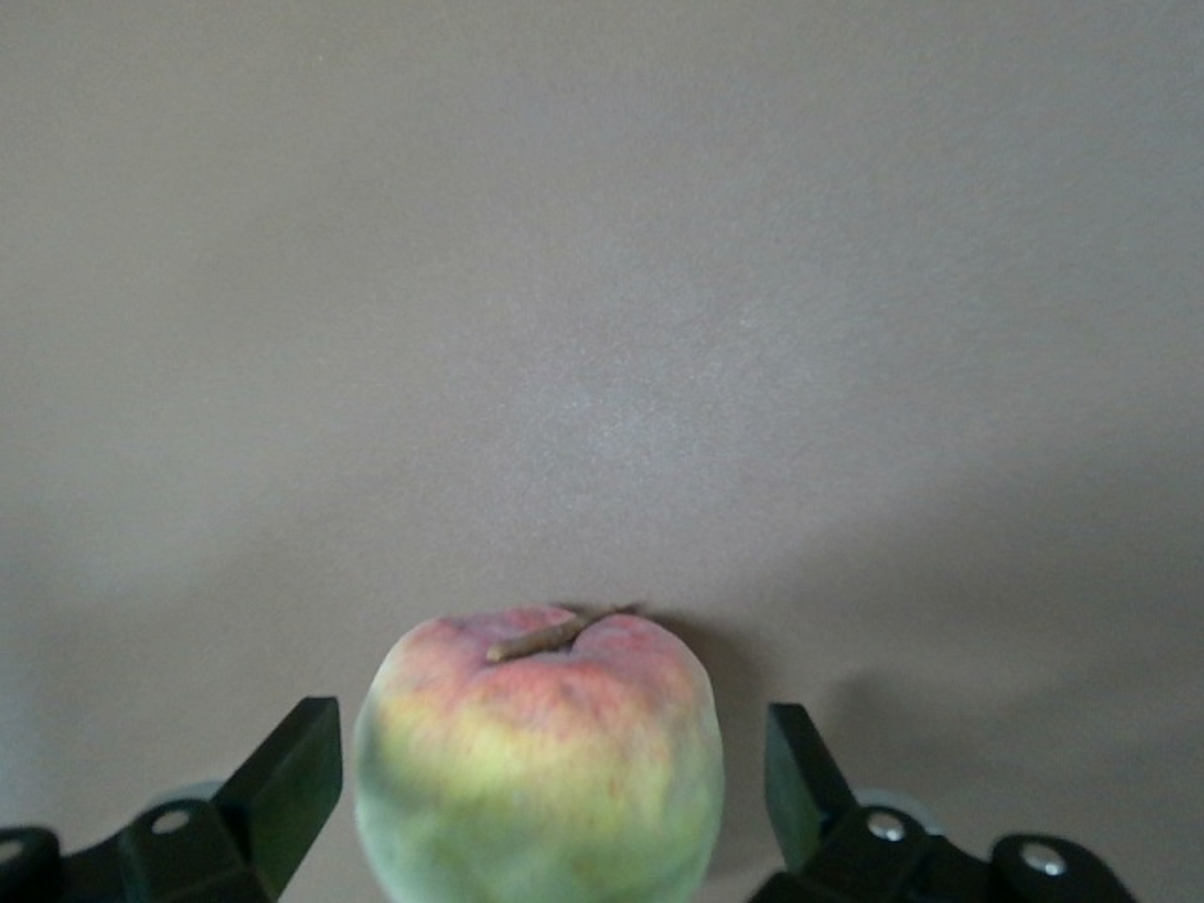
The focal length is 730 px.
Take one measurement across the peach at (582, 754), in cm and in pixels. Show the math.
Real span: about 7.6 cm
Opposite edges: (354, 754), (721, 754)
Span in pixels = 721 - 354 = 367 px
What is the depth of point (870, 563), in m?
0.18
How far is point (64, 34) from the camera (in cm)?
27.0
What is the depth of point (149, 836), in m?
0.10
